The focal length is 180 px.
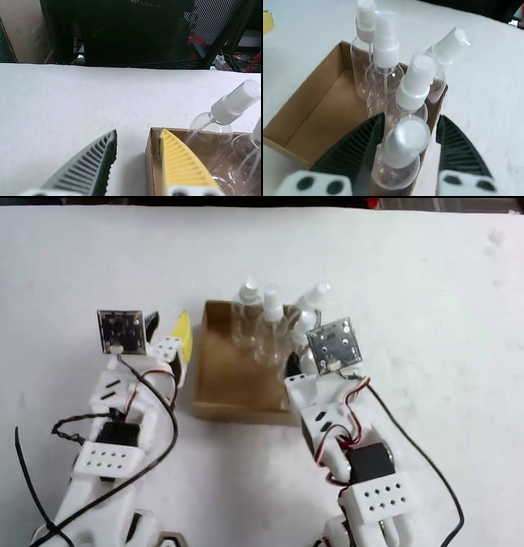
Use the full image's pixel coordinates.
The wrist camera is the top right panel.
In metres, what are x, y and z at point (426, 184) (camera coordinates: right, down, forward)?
(0.040, 0.103, 0.216)

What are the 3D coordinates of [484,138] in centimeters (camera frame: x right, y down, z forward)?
(12.6, 5.8, 25.2)

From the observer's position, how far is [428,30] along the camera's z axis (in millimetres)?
384

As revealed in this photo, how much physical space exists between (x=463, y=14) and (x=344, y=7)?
269mm

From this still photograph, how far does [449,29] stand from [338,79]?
25.2 centimetres

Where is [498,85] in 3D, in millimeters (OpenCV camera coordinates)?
(177, -17, 307)

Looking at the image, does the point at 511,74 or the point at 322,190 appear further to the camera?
the point at 511,74

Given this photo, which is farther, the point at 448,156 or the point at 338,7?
the point at 338,7

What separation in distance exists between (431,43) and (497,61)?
124 millimetres

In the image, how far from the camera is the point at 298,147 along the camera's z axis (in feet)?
0.763

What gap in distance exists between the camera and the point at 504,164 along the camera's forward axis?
0.233 metres

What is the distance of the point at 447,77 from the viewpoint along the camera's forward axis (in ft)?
1.025

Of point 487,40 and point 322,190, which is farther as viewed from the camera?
point 487,40

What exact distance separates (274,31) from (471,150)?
1.351 ft

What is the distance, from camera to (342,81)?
0.956ft

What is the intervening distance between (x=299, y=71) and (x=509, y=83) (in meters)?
0.350

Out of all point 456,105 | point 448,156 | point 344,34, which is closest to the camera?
point 448,156

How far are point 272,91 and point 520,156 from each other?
36.1 centimetres

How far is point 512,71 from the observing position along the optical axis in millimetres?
328

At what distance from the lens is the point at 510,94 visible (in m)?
0.298

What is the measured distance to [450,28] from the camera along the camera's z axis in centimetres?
39.2

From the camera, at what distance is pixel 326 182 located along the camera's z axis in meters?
0.073

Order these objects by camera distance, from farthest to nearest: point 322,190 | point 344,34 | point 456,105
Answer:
point 344,34, point 456,105, point 322,190
